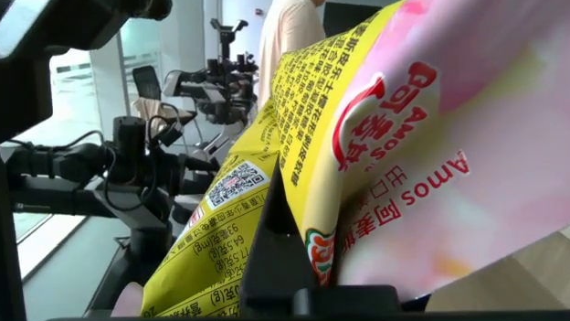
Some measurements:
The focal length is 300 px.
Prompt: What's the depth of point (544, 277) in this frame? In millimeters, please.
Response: About 732mm.

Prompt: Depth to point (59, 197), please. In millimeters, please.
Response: Around 533mm.

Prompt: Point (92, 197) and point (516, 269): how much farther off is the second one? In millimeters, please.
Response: Estimated 242mm.

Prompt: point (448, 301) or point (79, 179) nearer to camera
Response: That would be point (79, 179).

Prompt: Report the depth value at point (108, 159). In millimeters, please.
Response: Maybe 525mm.

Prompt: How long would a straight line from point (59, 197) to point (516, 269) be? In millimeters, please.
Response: Just about 1079mm.

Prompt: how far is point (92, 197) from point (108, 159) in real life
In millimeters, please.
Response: Looks like 81mm.

